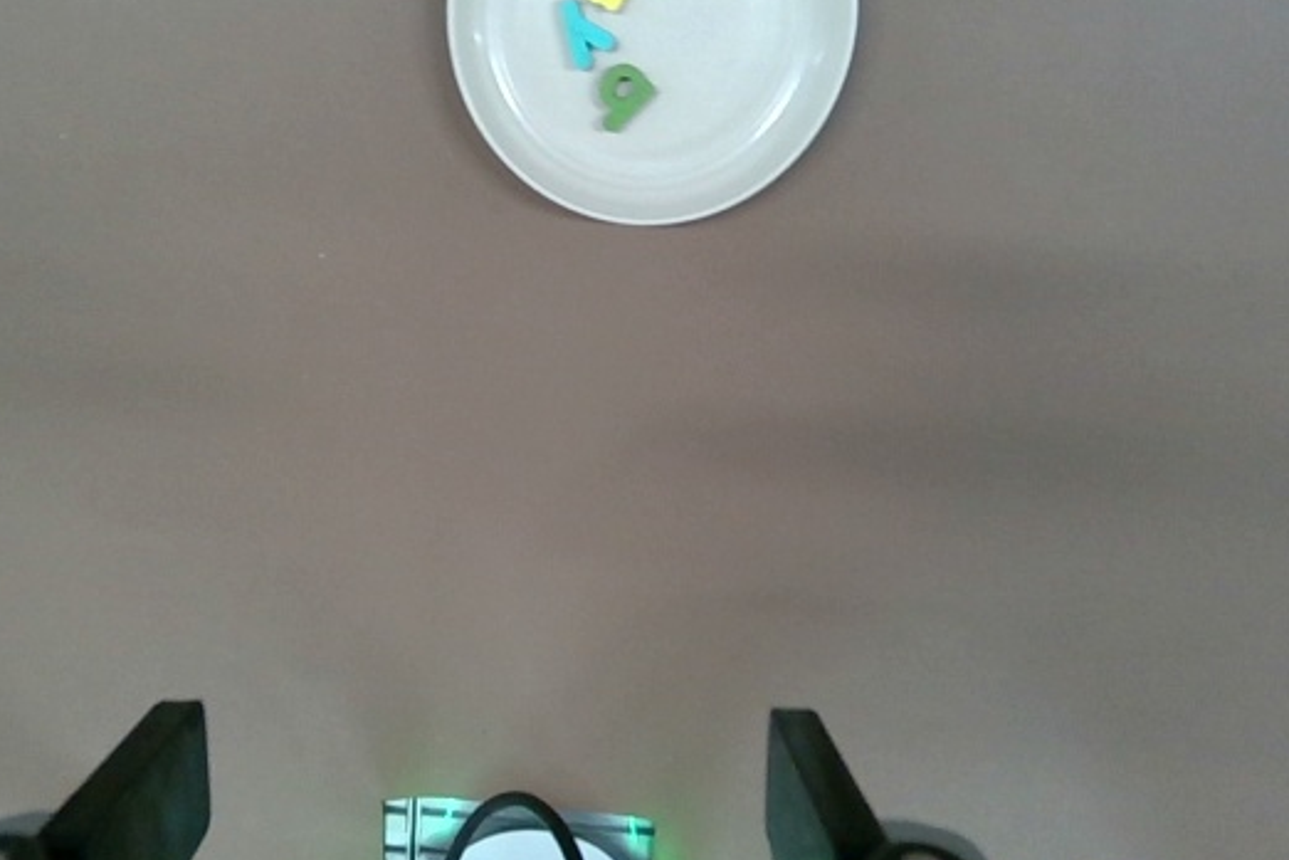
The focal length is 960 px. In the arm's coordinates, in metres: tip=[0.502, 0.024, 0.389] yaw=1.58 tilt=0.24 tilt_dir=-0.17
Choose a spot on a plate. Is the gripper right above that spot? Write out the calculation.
Plate: pixel (650, 11)
Where the gripper would land: (561, 247)
Offset right in the picture: about 0.046 m
Offset up in the picture: about 0.123 m
Picture right, in the arm's axes = (cos(yaw), sin(yaw)) = (cos(1.58), sin(1.58)) = (-0.009, 1.000)
Picture up, in the arm's axes = (-sin(yaw), cos(yaw)) = (-1.000, -0.009)
Move = offset right * picture right + offset up * picture up = 0.046 * (-0.009, 1.000) + 0.123 * (-1.000, -0.009) = (-0.123, 0.045) m
Target = tip + move = (0.502, 0.024) + (-0.123, 0.045) = (0.379, 0.069) m
Distance to move = sqrt((-0.123)^2 + 0.045^2) = 0.131 m
Lined up (within 0.02 m)? 0.131 >= 0.02, so no
